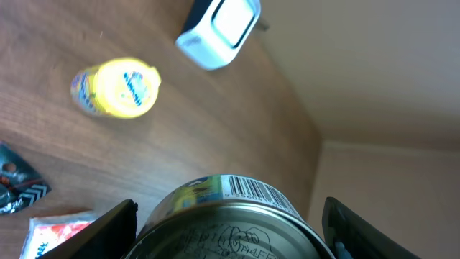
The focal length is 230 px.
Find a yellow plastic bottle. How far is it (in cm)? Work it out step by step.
Position in the image: (118, 88)
Endpoints: (111, 115), (119, 58)
Apparent span = √((119 − 111)² + (115 − 58)²) = 58 px
Physical span ≈ 5.6 cm
Distance from the camera = focal length × physical span / apparent span = 230 × 5.6 / 58 = 22.2 cm
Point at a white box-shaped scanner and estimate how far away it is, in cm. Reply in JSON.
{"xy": [218, 29], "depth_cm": 35.6}
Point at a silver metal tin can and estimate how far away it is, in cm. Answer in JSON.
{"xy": [230, 234], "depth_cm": 7.8}
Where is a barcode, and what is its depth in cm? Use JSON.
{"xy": [251, 191], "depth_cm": 8.9}
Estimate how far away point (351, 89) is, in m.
0.64
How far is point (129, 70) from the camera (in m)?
0.22
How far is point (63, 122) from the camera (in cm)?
26.1
